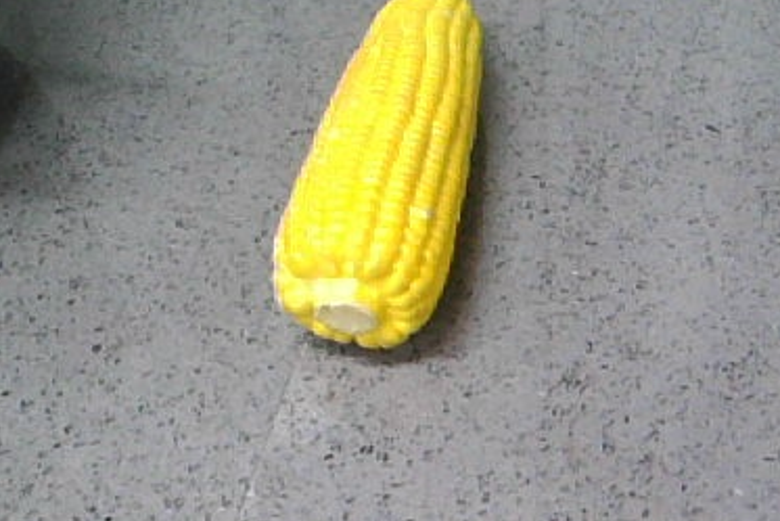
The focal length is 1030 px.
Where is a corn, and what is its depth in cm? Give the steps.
Pixel: (364, 245)
Edges: (316, 133), (466, 176)
Span in pixels = √((466 - 316)² + (176 - 133)²) = 156 px
Real span ≈ 4.8 cm
Distance from the camera = focal length · real span / span in pixels = 1030 · 4.8 / 156 = 31.7 cm
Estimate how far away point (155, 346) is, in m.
0.324
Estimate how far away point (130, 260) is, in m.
0.347
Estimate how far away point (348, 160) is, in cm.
30.8
